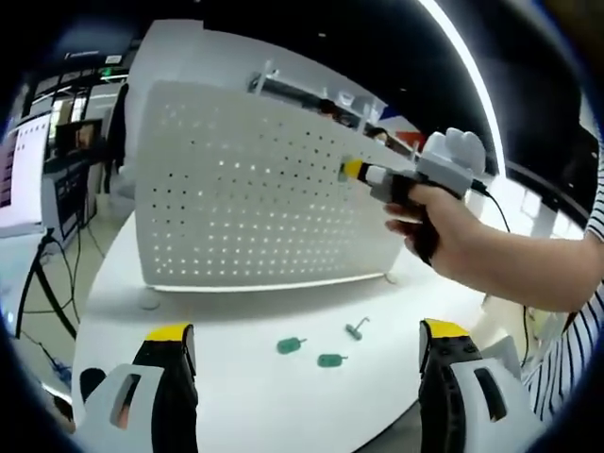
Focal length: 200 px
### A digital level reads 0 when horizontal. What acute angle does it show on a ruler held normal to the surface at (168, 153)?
0°

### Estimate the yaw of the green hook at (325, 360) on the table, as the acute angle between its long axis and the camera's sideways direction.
3°

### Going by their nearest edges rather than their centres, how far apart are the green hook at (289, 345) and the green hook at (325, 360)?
3.8 centimeters

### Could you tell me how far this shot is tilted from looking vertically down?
69°

